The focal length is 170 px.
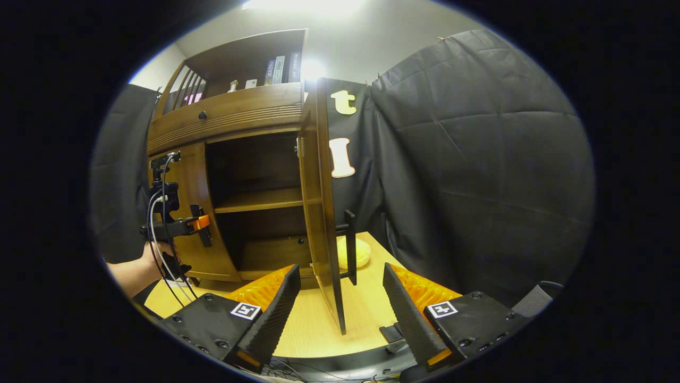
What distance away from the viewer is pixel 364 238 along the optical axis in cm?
32.7

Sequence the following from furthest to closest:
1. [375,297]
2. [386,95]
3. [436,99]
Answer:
[386,95] → [436,99] → [375,297]

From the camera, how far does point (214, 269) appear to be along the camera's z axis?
0.21m

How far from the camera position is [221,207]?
20.7 centimetres

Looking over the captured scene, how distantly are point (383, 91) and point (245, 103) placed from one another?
0.36m

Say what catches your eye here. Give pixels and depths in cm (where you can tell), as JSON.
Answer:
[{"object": "pale yellow bun", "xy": [363, 252], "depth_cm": 22.0}, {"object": "light wooden table", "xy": [313, 324]}]

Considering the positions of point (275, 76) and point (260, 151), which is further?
point (260, 151)

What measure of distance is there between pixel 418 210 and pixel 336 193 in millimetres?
196

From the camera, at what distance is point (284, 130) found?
200 millimetres

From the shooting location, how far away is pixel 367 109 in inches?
16.89

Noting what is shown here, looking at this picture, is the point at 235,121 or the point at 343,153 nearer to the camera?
the point at 235,121

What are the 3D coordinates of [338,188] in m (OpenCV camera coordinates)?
(-0.006, -0.021, 0.410)

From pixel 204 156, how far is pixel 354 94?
0.43 meters

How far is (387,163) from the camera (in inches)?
15.37

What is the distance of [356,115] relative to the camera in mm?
419

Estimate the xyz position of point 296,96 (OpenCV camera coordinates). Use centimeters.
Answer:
(-6.2, -15.6, 19.3)

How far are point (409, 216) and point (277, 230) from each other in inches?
14.84

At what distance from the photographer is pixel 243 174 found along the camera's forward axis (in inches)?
16.53
